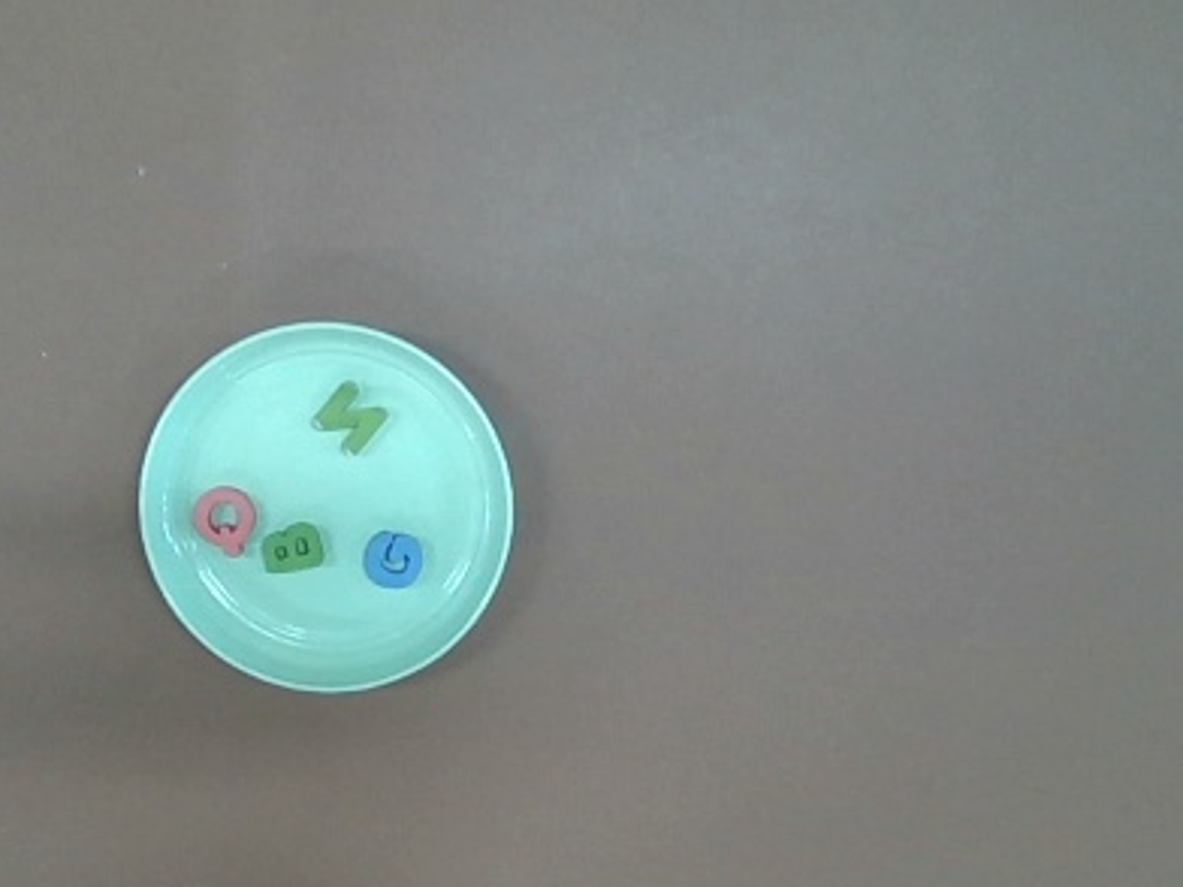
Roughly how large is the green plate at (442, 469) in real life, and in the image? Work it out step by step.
Real span ~ 19.9 cm
Edge pixels: (140, 508), (514, 508)
Apparent span = 514 - 140 = 374 px
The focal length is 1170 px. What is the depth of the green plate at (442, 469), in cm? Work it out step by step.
Distance = focal length * real span / apparent span = 1170 * 19.9 / 374 = 62.3 cm
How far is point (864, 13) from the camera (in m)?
0.584
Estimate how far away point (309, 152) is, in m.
0.606
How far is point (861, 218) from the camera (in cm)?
60.5
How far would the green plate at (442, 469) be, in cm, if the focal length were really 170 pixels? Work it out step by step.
Distance = focal length * real span / apparent span = 170 * 19.9 / 374 = 9.0 cm
